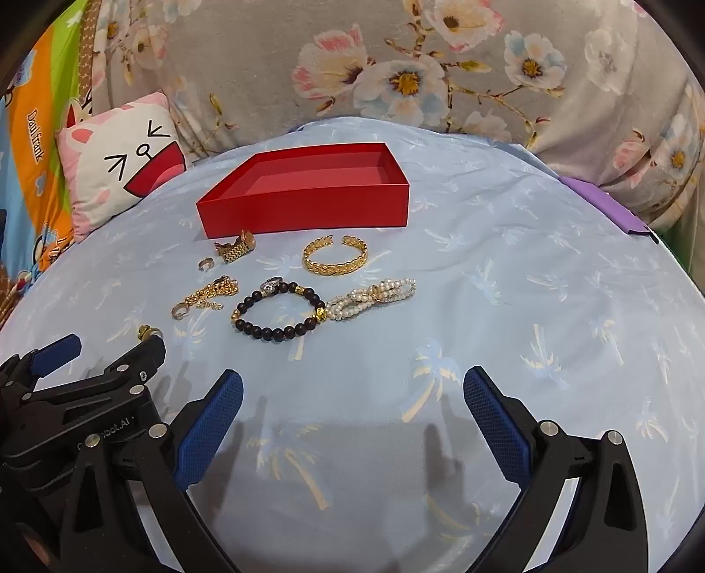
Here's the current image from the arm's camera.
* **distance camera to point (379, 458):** 4.8 in
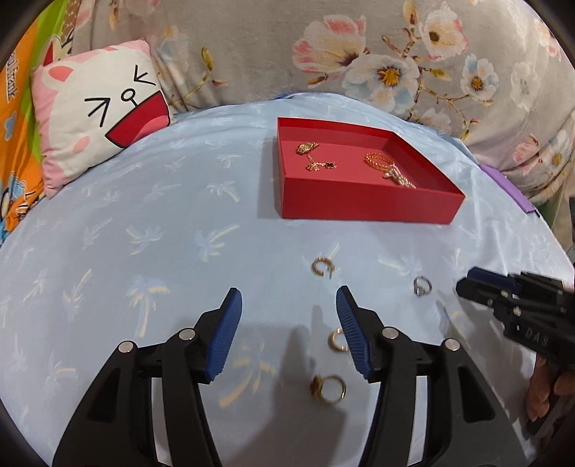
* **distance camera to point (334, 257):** 7.7 in
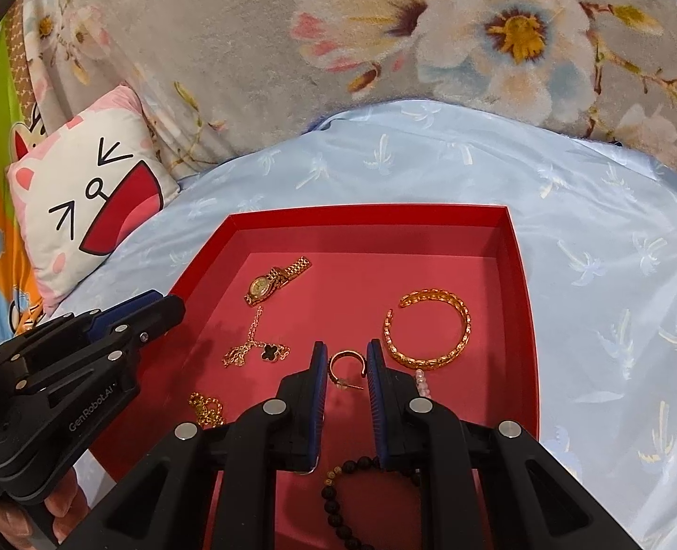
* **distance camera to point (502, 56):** 8.3 in
